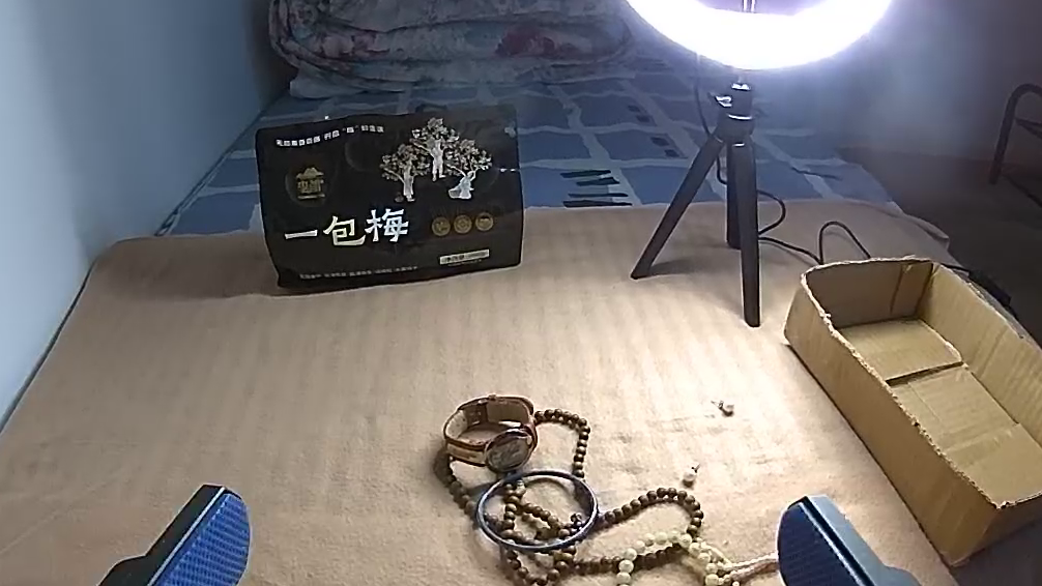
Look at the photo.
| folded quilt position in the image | column 441, row 2 |
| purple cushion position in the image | no purple cushion in this image |
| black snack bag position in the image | column 397, row 200 |
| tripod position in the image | column 741, row 116 |
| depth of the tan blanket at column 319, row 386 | 466 millimetres |
